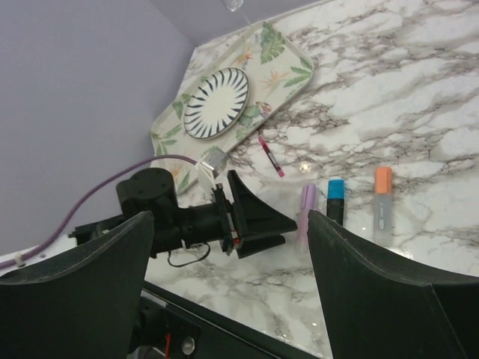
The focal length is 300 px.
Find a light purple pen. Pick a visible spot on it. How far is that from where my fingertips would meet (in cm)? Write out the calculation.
Where the fingertips would meet: pixel (229, 220), depth ≈ 14.9 cm
Light purple pen: pixel (308, 194), depth ≈ 49.7 cm
Ahead = object depth - fingertip depth = 49.7 - 14.9 = 34.8 cm
Right of the fingertips ≈ 12.0 cm
Down from the fingertips ≈ 0.4 cm
Total distance = √(ahead² + right² + down²) = √(34.8² + 12.0² + 0.4²) = 36.8 cm
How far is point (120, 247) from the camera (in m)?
0.11
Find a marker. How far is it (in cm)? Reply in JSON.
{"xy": [277, 166], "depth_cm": 56.7}
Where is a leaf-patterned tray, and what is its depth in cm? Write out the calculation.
Pixel: (278, 70)
Edges: (176, 153), (291, 43)
Size in pixels = √((291 - 176)² + (153 - 43)²) = 159 px
True size ≈ 38.8 cm
Distance from the camera = focal length · true size / size in pixels = 300 · 38.8 / 159 = 73.2 cm
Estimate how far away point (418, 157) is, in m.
0.43
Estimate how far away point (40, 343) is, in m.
0.07
